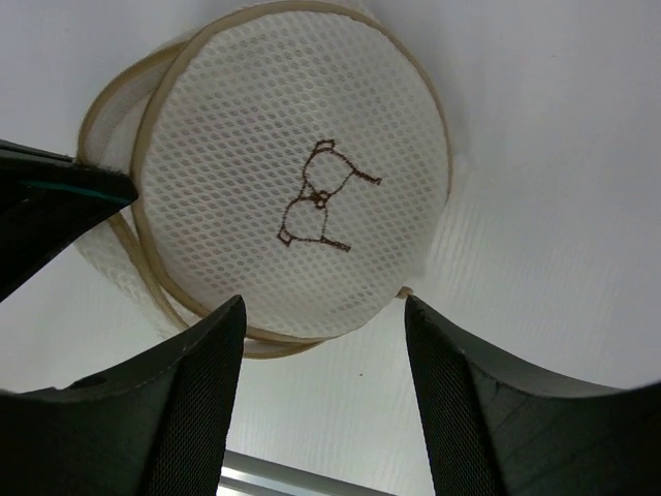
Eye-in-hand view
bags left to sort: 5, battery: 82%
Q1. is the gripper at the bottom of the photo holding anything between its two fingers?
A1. no, the two black fingers at the bottom are open with nothing gripped between them.

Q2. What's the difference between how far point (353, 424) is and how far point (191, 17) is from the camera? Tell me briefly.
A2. The gap is 41 millimeters.

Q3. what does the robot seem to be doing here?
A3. it seems to be handling a round white laundry bag with tan trim on a white surface.

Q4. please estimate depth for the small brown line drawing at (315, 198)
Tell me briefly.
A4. About 197 millimeters from the camera.

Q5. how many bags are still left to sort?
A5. 5 bags

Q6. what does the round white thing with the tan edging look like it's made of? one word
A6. mesh

